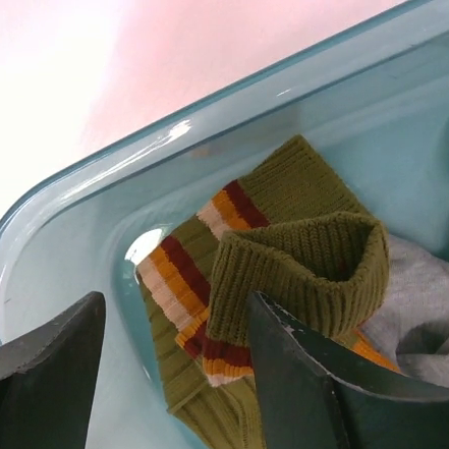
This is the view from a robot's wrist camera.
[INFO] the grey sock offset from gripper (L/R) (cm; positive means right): +12.7
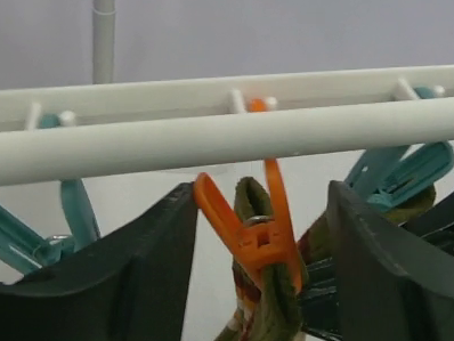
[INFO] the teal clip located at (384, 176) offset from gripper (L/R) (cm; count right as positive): +4.0
